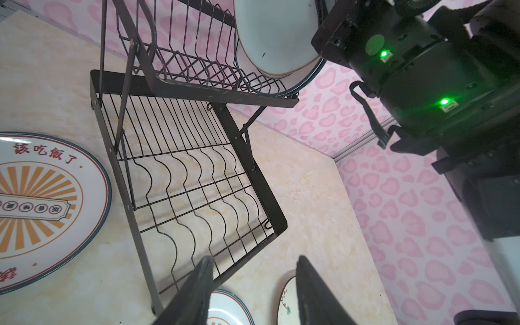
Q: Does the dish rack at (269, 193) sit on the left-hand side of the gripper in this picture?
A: no
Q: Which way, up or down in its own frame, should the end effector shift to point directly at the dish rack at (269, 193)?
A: down
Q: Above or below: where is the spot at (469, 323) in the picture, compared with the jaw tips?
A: below
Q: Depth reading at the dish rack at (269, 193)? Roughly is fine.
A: 45cm
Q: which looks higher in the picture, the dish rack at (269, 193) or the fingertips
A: the dish rack at (269, 193)
